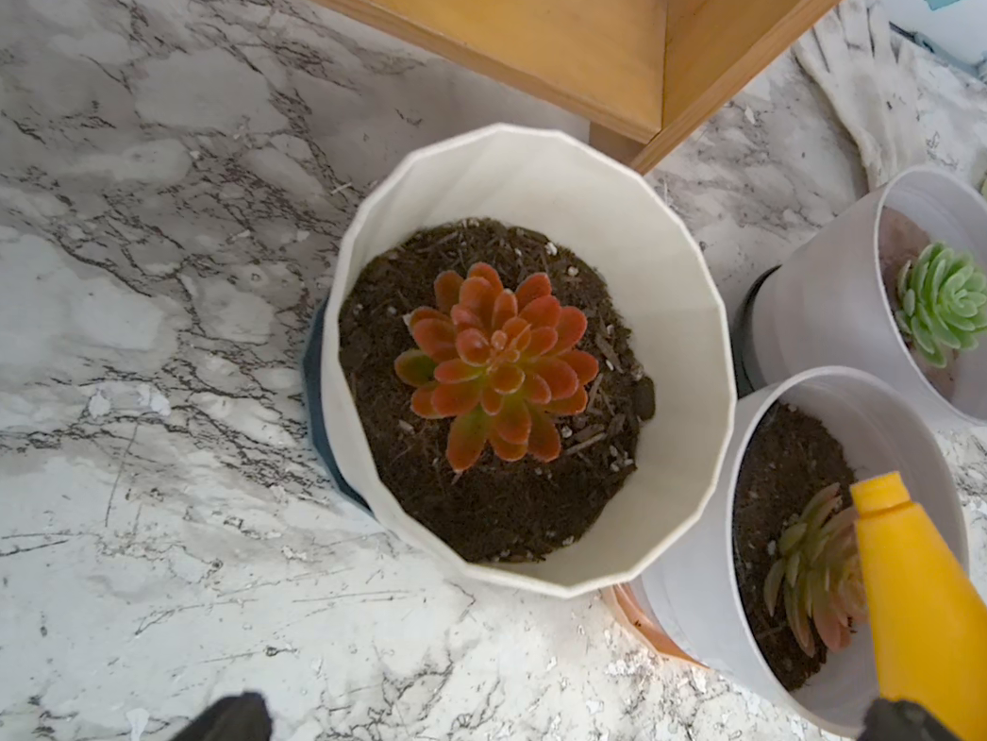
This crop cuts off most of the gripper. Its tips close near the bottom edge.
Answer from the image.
What's the remaining forward stroke to the succulent seen at [495, 369] (centimetres)?

About 11.8 cm

How far to the left or right of where the gripper is pointing is the succulent seen at [495, 369] (centimetres)?

2.2 cm to the left

